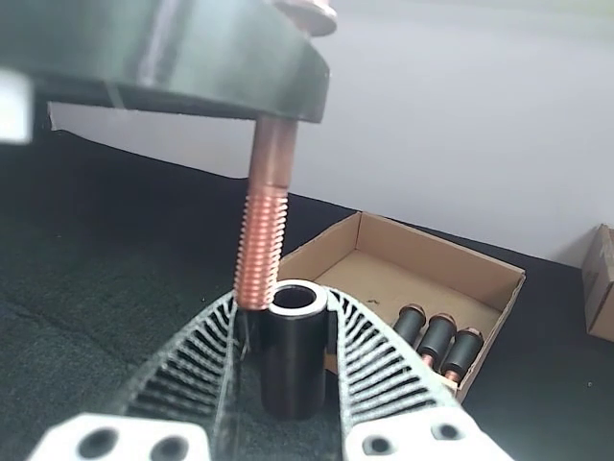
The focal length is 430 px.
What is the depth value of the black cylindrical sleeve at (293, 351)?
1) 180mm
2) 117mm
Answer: 2
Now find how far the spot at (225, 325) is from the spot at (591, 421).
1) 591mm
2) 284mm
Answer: 2
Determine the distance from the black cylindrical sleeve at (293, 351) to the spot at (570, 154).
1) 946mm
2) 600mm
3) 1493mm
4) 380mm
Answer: 4
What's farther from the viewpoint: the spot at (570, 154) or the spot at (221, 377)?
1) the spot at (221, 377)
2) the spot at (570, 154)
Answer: 2
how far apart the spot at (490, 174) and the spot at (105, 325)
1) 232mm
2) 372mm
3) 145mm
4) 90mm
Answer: 2
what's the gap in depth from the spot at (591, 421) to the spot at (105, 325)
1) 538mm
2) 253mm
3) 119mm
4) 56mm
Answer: 4
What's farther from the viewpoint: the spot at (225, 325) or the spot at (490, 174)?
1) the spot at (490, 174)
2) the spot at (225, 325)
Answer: 1
